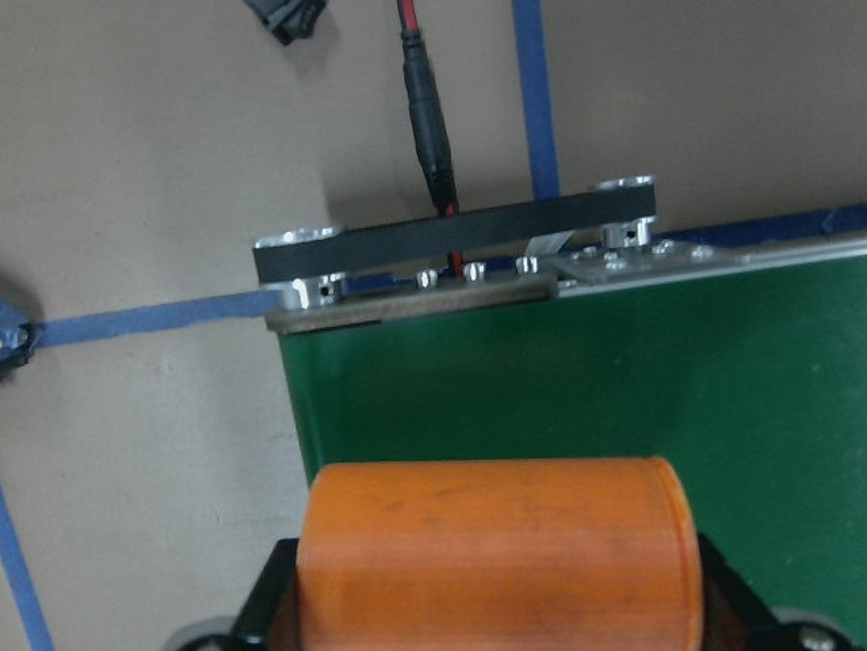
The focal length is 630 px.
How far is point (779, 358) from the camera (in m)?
0.179
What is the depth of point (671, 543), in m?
0.131
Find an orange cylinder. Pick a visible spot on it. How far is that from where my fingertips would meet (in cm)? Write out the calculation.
Where the fingertips would meet: at (485, 553), depth: about 16.0 cm
Orange cylinder: at (571, 552), depth: about 13.3 cm
Ahead = object depth - fingertip depth = 13.3 - 16.0 = -2.7 cm
Right of the fingertips: about 1.6 cm
Down from the fingertips: about -1.0 cm
Distance = sqrt(ahead^2 + right^2 + down^2) = sqrt((-2.7)^2 + 1.6^2 + (-1.0)^2) = 3.3 cm
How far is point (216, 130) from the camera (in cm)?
22.8
